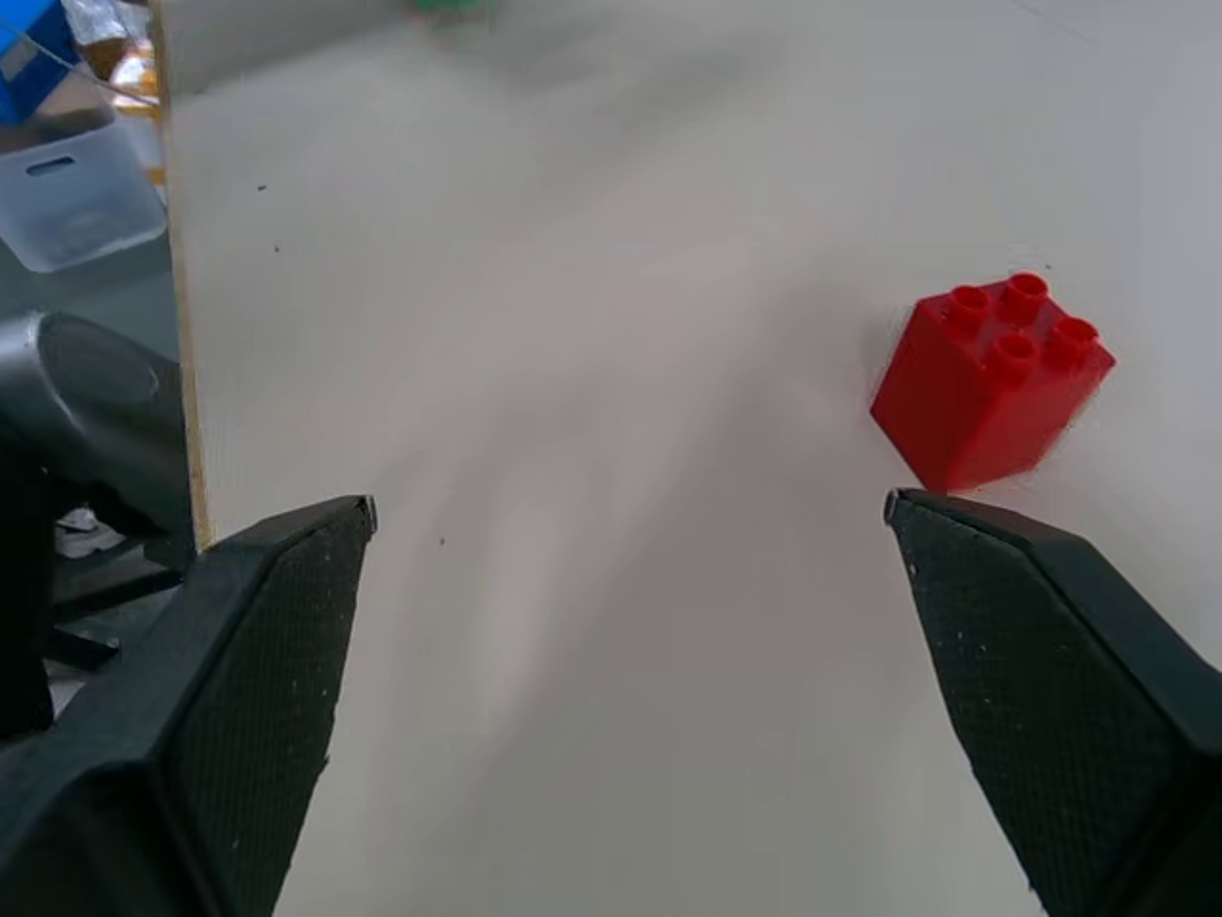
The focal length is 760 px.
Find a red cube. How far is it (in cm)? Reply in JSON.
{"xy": [990, 384], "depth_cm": 15.8}
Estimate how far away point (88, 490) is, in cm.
38.7
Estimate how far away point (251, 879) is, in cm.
6.4
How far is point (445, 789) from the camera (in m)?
0.133
